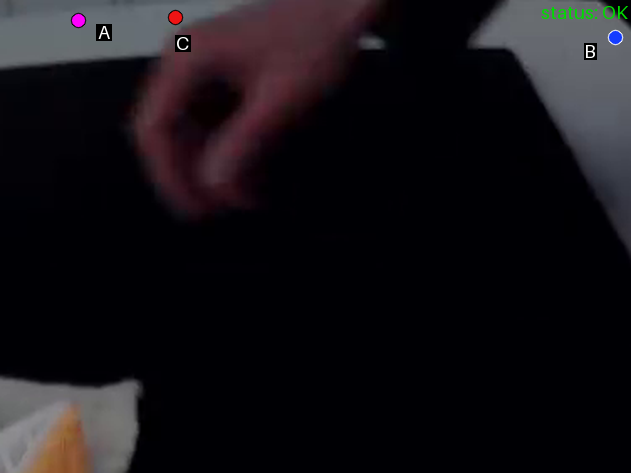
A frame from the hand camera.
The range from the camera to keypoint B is 0.975 m.
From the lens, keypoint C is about 1.023 m away.
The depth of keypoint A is 1.032 m.
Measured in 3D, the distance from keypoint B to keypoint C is 0.497 m.
